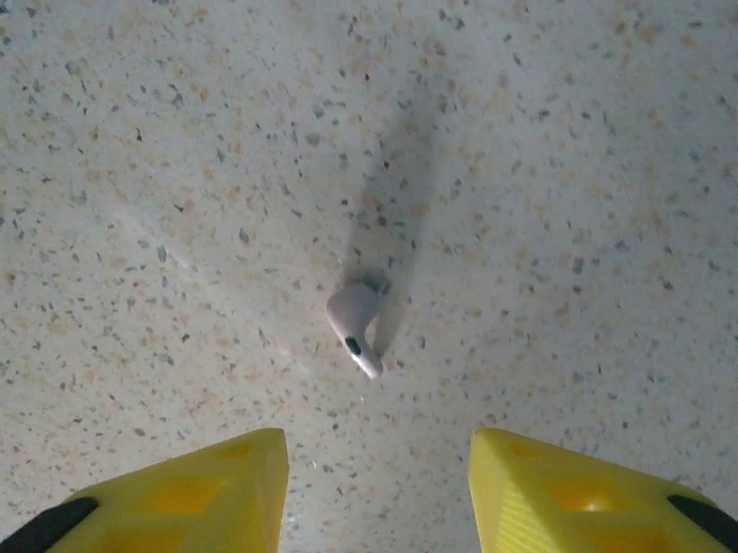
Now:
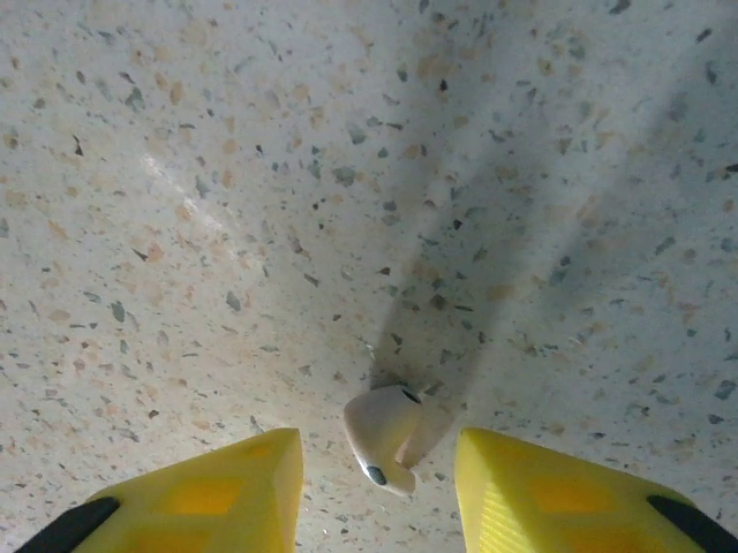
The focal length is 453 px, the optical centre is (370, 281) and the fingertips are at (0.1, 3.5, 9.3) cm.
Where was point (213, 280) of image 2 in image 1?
[230, 221]
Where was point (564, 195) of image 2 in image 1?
[449, 138]
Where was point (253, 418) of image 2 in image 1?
[260, 330]
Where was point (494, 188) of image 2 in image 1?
[405, 138]
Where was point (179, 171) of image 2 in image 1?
[206, 145]
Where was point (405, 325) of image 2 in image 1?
[361, 241]
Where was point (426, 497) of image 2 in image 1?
[393, 384]
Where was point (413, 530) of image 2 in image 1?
[387, 417]
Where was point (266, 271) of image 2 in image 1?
[266, 210]
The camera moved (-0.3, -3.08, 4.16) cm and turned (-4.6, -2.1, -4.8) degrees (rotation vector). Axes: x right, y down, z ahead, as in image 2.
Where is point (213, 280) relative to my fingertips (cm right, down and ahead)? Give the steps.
Same point in image 1: (230, 221)
Lens distortion: small
Without the rotation = (230, 221) rotated by (4.6, 2.1, 4.8) degrees = (253, 173)
Parallax in y = 173 − 280 = -107 px
Pixels from centre = 173 − 281 = -108 px
Depth = (focal length × move down − pixels from centre × move ahead) ÷ parallax = (453 × (-3.08) − (-108) × 4.16) ÷ (-107) = (-1395.24 − (-449.28)) ÷ (-107) = -945.96 ÷ (-107) = 8.8 cm
Right of the camera = (x − centre x) × depth ÷ focal length = (213 − 370) × 8.8 ÷ 453 = -3.0 cm
Down from the camera = (y − centre y) × depth ÷ focal length = (280 − 281) × 8.8 ÷ 453 = 0.0 cm
Offset = (right, down, depth) − fingertips = (-3.0, 0.0, 8.8) − (0.1, 3.5, 9.3) = (-3.1, -3.5, -0.5) cm
Is that point where the fingertips would close? no
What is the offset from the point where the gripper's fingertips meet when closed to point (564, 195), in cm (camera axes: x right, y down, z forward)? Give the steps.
Same point in image 1: (449, 138)
Lens distortion: small
Without the rotation = (449, 138) rotated by (4.6, 2.1, 4.8) degrees = (482, 104)
Parallax in y = 104 − 195 = -91 px
Pixels from centre = 104 − 281 = -177 px
Depth = (focal length × move down − pixels from centre × move ahead) ÷ parallax = (453 × (-3.08) − (-177) × 4.16) ÷ (-91) = (-1395.24 − (-736.32)) ÷ (-91) = -658.92 ÷ (-91) = 7.2 cm
Right of the camera = (x − centre x) × depth ÷ focal length = (564 − 370) × 7.2 ÷ 453 = 3.1 cm
Down from the camera = (y − centre y) × depth ÷ focal length = (195 − 281) × 7.2 ÷ 453 = -1.4 cm
Offset = (right, down, depth) − fingertips = (3.1, -1.4, 7.2) − (0.1, 3.5, 9.3) = (3.0, -4.9, -2.1) cm
Is that point where the fingertips would close? no
